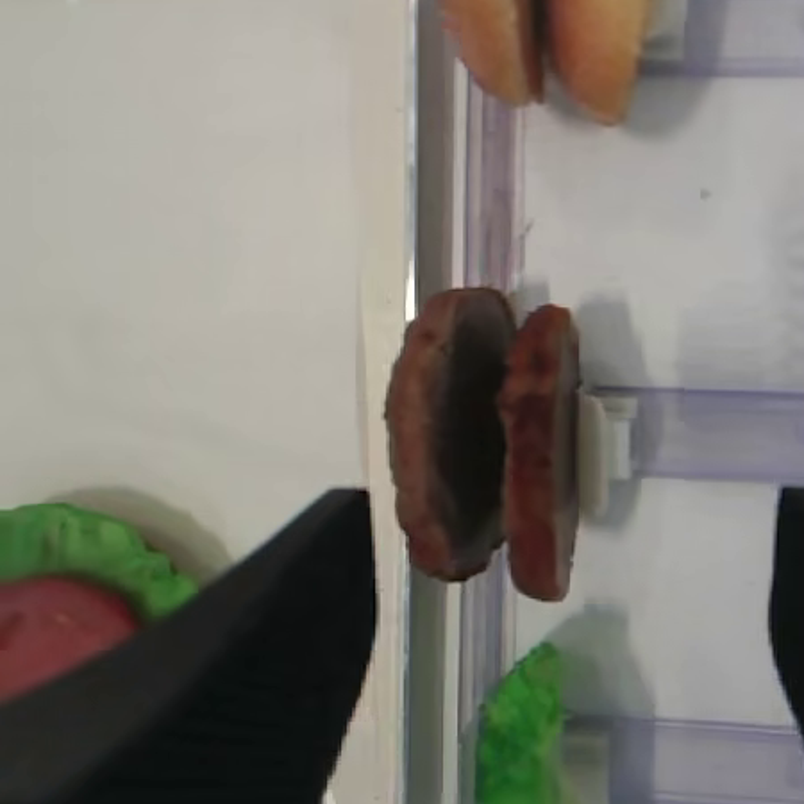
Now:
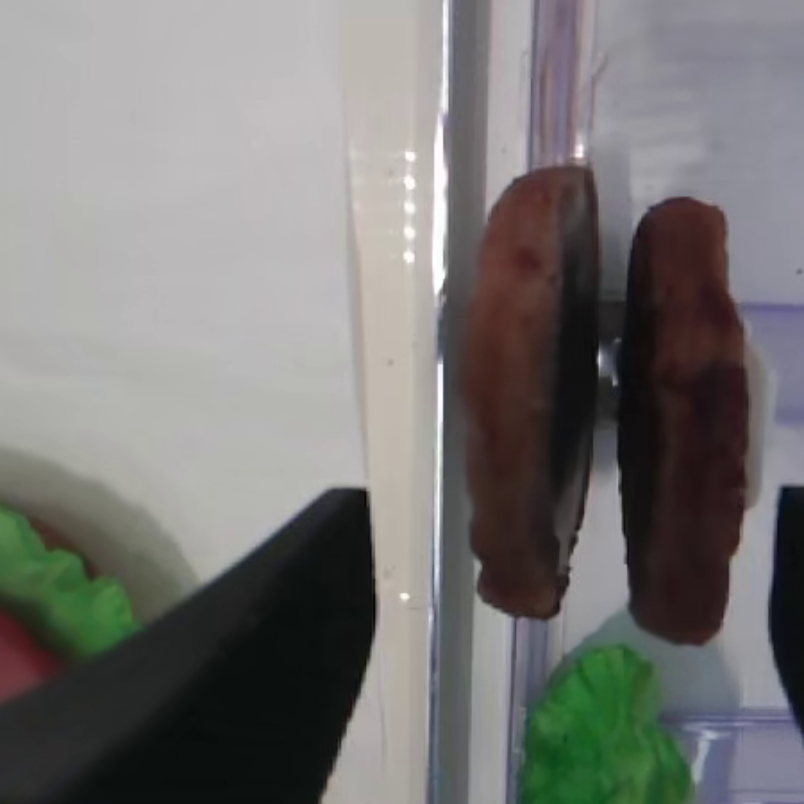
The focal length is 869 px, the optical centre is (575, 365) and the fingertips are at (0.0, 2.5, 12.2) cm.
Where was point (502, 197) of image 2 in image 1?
[425, 303]
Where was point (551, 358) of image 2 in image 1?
[441, 395]
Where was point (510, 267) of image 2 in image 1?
[417, 340]
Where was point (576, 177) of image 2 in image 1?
[480, 293]
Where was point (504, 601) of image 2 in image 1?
[421, 561]
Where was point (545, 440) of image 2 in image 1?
[434, 444]
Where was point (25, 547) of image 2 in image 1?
[132, 548]
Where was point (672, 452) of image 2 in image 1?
[509, 450]
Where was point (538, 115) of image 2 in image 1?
[486, 260]
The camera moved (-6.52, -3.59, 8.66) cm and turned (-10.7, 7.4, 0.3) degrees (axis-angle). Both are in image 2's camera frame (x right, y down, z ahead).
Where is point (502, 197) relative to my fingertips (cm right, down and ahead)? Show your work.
Same point in image 1: (425, 303)
Lens distortion: small
With the camera's turn undone = (425, 303) rotated by (10.7, -7.4, -0.3) degrees = (298, 132)
Parallax in x = 298 - 502 = -204 px
Pixels from centre = 298 - 575 = -277 px
Depth = (focal length * move right - pixels from centre * move ahead) / parallax = (869 * (-6.52) - (-277) * 8.66) / (-204) = (-5665.88 - (-2398.82)) / (-204) = -3267.06 / (-204) = 16.0 cm
Right of the camera = (x - centre x) * depth / focal length = (502 - 575) * 16.0 / 869 = -1.3 cm
Down from the camera = (y - centre y) * depth / focal length = (197 - 365) * 16.0 / 869 = -3.1 cm
From the fingertips = (right, down, depth) - fingertips = (-1.3, -3.1, 16.0) - (0.0, 2.5, 12.2) = (-1.3, -5.6, 3.8) cm
Between the fingers? no
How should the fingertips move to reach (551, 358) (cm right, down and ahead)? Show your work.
Same point in image 1: (441, 395)
Lens distortion: small
With the camera's turn undone = (441, 395) rotated by (10.7, -7.4, -0.3) degrees = (320, 231)
Parallax in x = 320 - 551 = -231 px
Pixels from centre = 320 - 575 = -255 px
Depth = (focal length * move right - pixels from centre * move ahead) / parallax = (869 * (-6.52) - (-255) * 8.66) / (-231) = (-5665.88 - (-2208.3)) / (-231) = -3457.58 / (-231) = 15.0 cm
Right of the camera = (x - centre x) * depth / focal length = (551 - 575) * 15.0 / 869 = -0.4 cm
Down from the camera = (y - centre y) * depth / focal length = (358 - 365) * 15.0 / 869 = -0.1 cm
From the fingertips = (right, down, depth) - fingertips = (-0.4, -0.1, 15.0) - (0.0, 2.5, 12.2) = (-0.4, -2.6, 2.8) cm
Between the fingers? no
